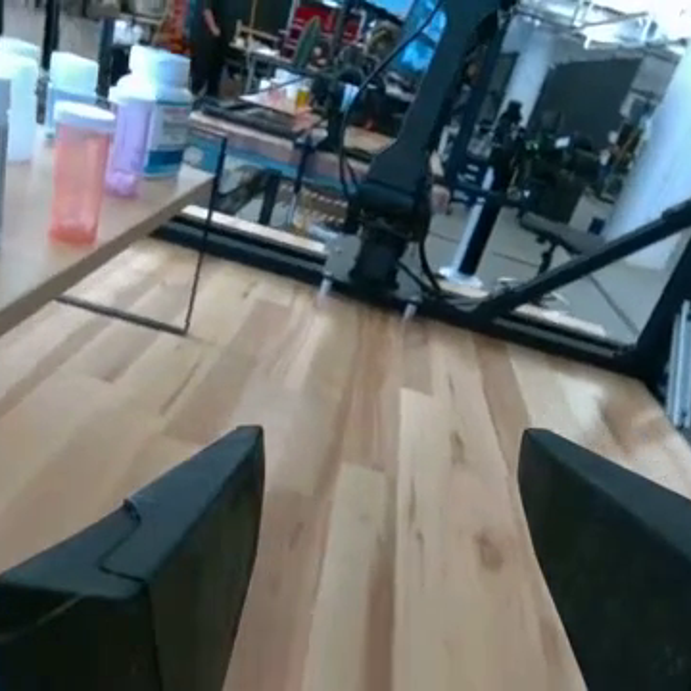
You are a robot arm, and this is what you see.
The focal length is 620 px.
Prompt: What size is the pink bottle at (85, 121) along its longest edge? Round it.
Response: 6 cm

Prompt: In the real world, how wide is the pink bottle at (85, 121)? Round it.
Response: 2 cm

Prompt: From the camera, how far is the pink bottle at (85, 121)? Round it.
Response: 27 cm

